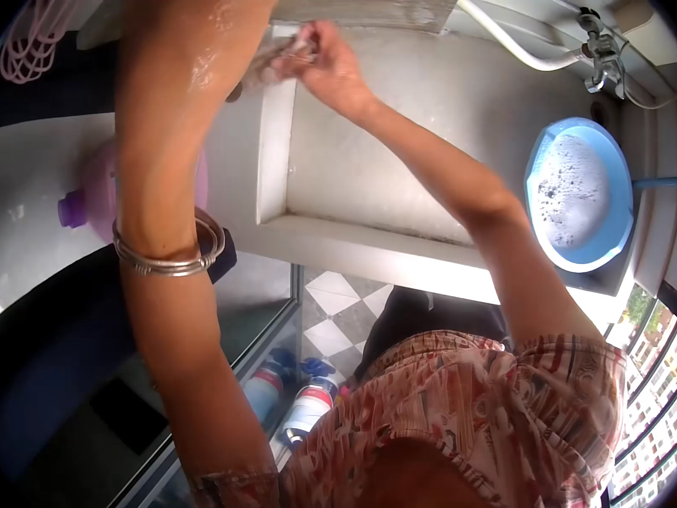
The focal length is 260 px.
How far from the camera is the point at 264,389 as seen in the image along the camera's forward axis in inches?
68.46

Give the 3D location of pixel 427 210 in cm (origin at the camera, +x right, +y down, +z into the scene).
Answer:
(17.7, -8.8, 49.6)

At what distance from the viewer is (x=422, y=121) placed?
438 mm

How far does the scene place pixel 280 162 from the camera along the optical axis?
0.51 metres

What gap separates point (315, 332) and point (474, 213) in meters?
1.74

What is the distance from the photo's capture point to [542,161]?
0.29 meters

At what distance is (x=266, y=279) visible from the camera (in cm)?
180.8

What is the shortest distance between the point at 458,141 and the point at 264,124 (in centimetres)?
36.1

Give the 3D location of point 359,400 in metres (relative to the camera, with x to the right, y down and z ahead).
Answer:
(0.021, 0.146, 0.230)

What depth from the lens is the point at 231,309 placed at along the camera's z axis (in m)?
2.18

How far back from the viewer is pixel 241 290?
1998 mm

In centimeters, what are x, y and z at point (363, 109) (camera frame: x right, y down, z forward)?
(2.6, -14.6, 23.5)

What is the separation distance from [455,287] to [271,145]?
40.8cm

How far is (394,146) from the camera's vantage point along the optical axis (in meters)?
0.25

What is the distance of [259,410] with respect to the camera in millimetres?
1672
